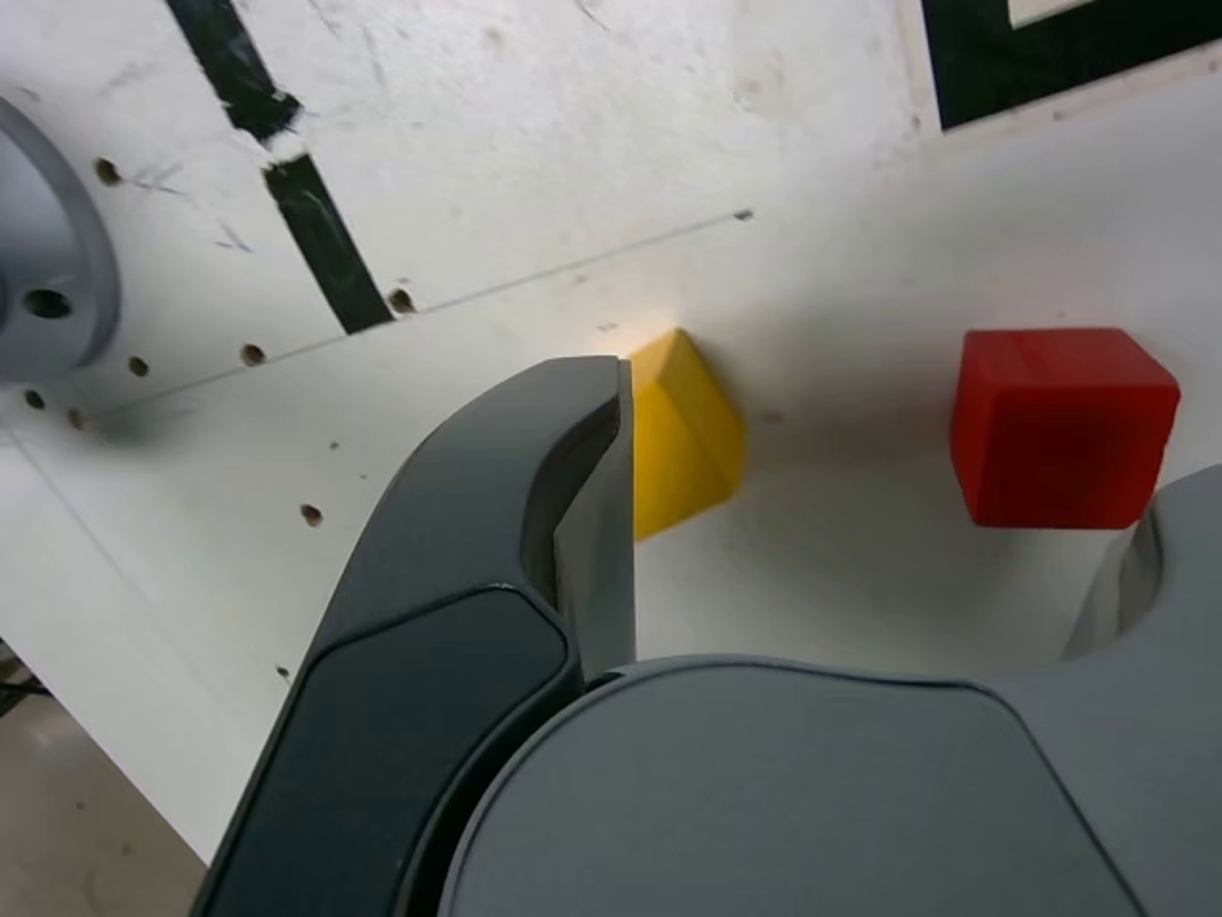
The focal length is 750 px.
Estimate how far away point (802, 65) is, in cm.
18.3
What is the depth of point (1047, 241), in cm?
19.1
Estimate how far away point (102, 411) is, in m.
0.294
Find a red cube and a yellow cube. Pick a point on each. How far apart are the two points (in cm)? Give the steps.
Red cube: pixel (1060, 423), depth ≈ 17.6 cm
Yellow cube: pixel (686, 434), depth ≈ 19.9 cm
Difference across the image ≈ 8.7 cm
Depth difference = 19.9 - 17.6 = 2.3 cm
Total distance = √(difference across the image² + depth difference²) = √(8.7² + 2.3²) = 9.0 cm
